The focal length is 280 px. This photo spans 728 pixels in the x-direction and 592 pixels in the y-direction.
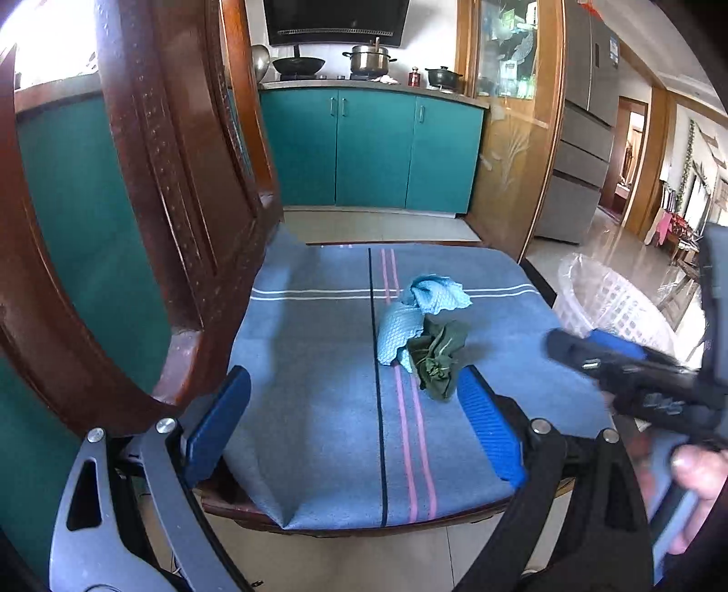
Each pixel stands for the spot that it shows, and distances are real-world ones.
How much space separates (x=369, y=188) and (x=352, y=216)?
7.53 inches

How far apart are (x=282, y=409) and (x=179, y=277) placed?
0.144 meters

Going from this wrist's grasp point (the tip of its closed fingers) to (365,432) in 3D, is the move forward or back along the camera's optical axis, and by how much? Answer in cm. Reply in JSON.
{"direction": "forward", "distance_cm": 8.4}

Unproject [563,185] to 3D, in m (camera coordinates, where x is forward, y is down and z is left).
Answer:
(1.326, -0.696, -1.351)

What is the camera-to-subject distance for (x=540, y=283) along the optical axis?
1.182 metres

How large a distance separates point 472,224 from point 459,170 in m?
0.353

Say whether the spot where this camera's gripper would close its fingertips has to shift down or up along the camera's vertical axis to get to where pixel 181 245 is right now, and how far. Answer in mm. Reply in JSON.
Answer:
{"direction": "up", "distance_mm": 66}

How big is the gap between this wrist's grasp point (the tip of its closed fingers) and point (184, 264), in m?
0.124

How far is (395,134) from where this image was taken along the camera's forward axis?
1.352m

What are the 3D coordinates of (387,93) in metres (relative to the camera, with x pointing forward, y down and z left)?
(1.201, -1.061, -0.181)

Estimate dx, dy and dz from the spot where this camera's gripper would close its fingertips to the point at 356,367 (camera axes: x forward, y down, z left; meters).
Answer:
(0.140, 0.039, -0.003)

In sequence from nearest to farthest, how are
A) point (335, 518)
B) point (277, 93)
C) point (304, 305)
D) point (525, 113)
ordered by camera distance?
point (335, 518) < point (304, 305) < point (525, 113) < point (277, 93)

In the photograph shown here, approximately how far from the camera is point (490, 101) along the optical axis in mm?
1216

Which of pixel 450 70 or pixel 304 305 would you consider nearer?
pixel 304 305

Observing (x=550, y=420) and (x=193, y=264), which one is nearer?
(x=193, y=264)

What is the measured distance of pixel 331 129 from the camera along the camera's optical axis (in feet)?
4.322

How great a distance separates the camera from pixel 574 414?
0.203 meters

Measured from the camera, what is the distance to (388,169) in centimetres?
148.3

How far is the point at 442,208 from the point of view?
5.427ft

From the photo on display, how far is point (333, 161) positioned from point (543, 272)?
132.6 cm

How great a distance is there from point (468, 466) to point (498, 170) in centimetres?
153.0

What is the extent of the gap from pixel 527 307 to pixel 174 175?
421 millimetres

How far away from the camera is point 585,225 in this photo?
59.19 inches

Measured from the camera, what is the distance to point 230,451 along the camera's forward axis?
0.152 m

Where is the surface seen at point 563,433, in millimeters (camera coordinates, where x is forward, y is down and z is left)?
(189, 137, -206)

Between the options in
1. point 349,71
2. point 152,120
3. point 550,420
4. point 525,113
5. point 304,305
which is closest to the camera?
point 152,120

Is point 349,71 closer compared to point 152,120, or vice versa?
point 152,120
